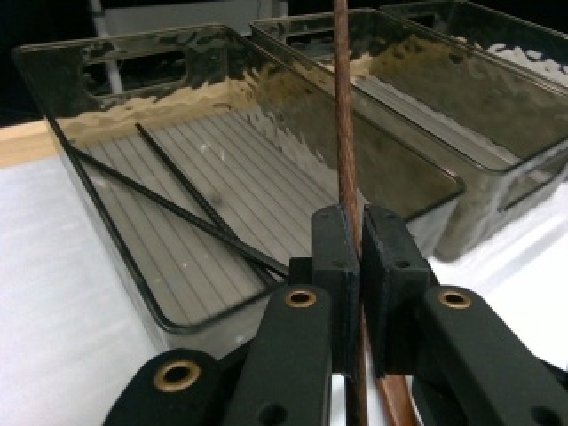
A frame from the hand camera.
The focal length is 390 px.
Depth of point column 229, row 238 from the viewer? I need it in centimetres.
25.2
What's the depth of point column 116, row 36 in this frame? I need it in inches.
11.7
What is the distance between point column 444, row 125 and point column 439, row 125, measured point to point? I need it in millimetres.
6
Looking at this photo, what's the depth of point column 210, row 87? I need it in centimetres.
36.0
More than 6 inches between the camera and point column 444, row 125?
Yes
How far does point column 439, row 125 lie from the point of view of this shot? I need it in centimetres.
38.0
